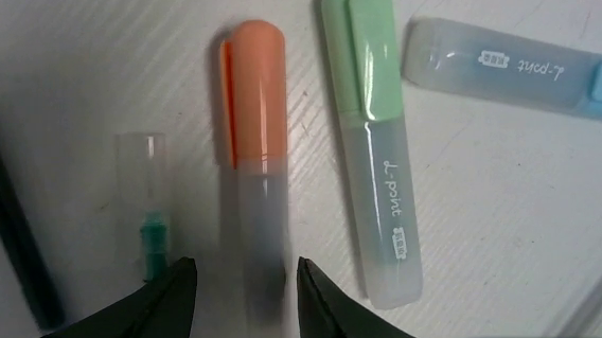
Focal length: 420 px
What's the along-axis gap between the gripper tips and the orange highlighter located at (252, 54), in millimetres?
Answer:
That'd be 37 millimetres.
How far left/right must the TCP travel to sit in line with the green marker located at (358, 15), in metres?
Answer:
Best guess: 0.037 metres right.
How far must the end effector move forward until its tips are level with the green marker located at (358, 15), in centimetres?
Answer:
About 5.4 centimetres.
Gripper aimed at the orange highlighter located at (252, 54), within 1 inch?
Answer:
nope
